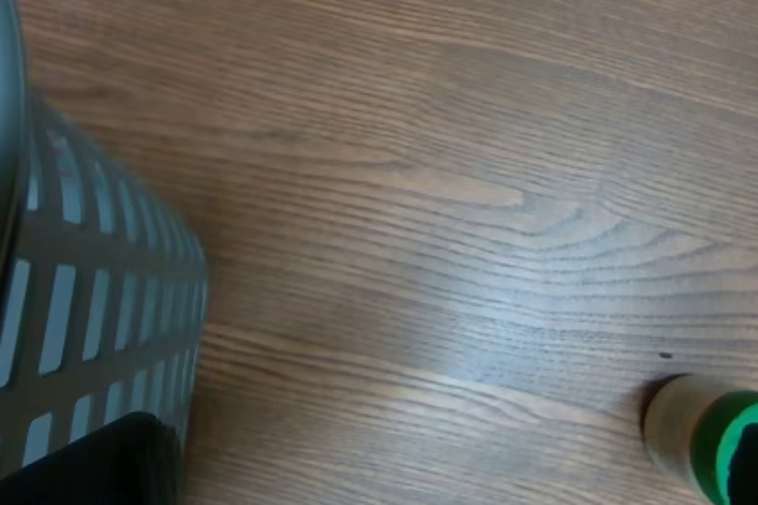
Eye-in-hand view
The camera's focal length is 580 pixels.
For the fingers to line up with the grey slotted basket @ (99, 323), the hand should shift 10cm left.
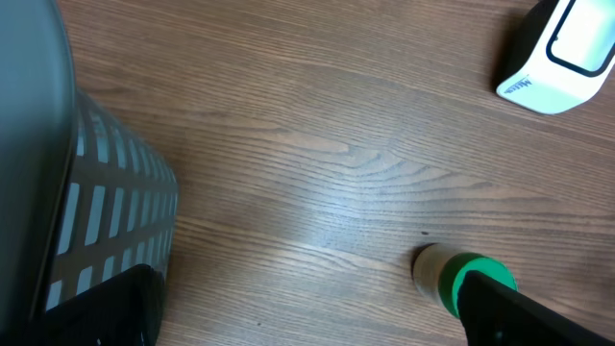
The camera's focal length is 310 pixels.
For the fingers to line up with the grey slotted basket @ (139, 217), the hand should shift 11cm left.
